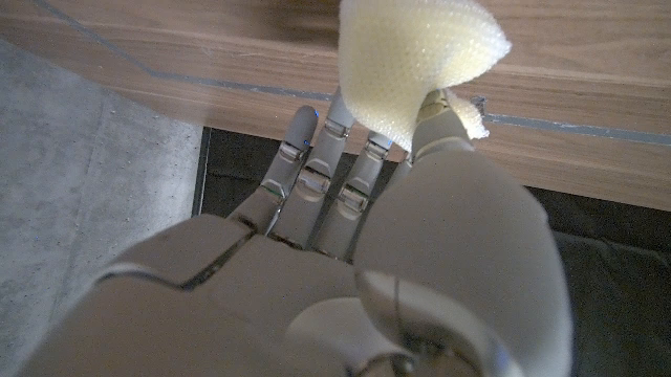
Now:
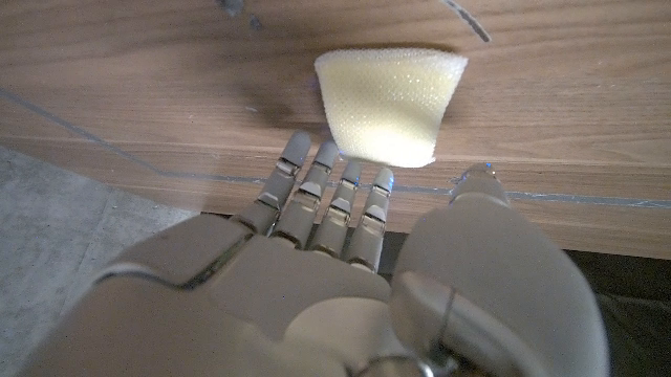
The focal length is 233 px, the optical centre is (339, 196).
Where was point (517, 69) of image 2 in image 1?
out of view
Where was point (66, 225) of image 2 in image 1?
[65, 125]
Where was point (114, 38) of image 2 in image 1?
out of view
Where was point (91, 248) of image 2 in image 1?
[96, 152]
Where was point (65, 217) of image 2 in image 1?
[62, 116]
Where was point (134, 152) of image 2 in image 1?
[116, 41]
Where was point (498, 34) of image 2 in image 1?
out of view
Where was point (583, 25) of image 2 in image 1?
out of view
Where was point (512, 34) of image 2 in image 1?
out of view
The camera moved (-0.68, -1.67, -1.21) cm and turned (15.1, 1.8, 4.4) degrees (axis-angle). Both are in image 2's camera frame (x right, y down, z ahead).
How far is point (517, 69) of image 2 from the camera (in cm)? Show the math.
Match in image 1: out of view, so can't triangulate
Depth ≈ 12.1 cm
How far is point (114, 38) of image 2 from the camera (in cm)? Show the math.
Match in image 1: out of view, so can't triangulate
Depth ≈ 13.7 cm
